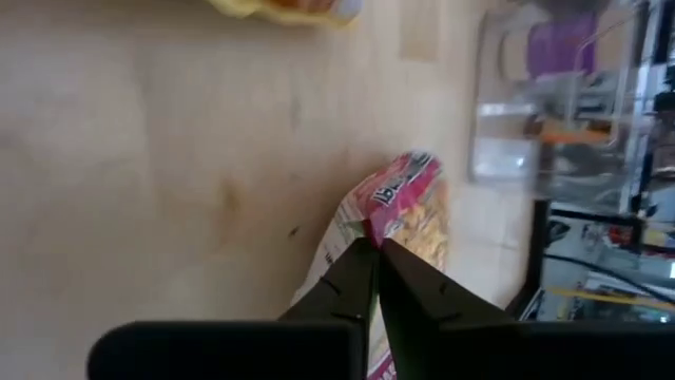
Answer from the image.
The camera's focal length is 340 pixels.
1. Do you think pixel x=238, y=77 or pixel x=56, y=209 is closer to the camera?
pixel x=56, y=209
2. Do you think pixel x=381, y=87 or pixel x=425, y=264 is closer to the camera?
pixel x=425, y=264
3. Do you think pixel x=16, y=341 or pixel x=304, y=250 is closer to the camera?
pixel x=16, y=341
4. Given 7 centimetres, is pixel x=234, y=270 nearer the camera than that?
no
